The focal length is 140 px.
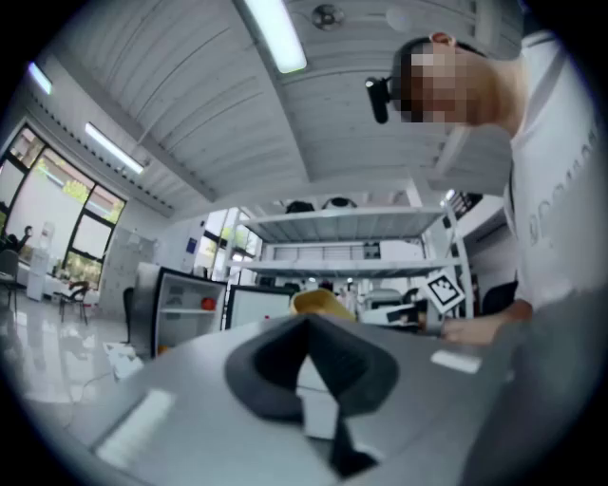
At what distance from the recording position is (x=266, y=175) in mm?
2075

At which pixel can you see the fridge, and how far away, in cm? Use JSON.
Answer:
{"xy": [185, 305], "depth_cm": 66.4}

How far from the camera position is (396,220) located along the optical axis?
1113mm

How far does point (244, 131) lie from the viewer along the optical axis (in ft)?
4.506

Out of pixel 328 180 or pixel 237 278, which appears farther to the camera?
pixel 237 278

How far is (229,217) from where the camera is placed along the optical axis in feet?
16.736

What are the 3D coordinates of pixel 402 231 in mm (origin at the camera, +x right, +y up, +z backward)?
(992, 117, -1291)

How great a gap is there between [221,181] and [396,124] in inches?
105.50

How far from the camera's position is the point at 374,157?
160.3 centimetres

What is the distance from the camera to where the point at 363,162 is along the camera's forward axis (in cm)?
171.7

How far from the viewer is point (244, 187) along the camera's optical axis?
2.348 meters

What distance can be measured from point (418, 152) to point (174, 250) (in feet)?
17.735

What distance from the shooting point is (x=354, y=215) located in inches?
42.83

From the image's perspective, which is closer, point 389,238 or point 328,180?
point 389,238

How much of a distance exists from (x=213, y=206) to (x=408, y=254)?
17.407ft

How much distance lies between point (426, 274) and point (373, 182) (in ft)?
4.265

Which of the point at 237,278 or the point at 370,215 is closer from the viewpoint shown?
the point at 370,215

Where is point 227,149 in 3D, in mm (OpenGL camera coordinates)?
(-1039, 1260, -1597)

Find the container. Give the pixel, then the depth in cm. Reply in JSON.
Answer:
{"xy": [318, 302], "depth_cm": 28.8}
